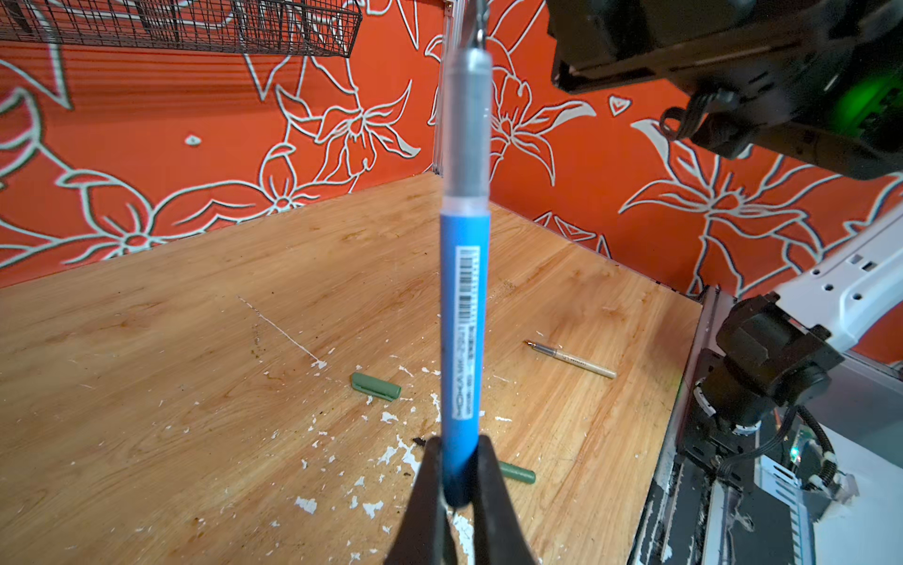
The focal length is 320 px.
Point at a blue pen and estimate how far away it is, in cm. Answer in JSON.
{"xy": [468, 71], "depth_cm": 6.4}
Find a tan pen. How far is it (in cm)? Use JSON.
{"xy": [541, 348], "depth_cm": 44.1}
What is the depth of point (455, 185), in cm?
6.9
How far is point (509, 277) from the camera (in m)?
0.569
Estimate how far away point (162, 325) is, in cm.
39.4
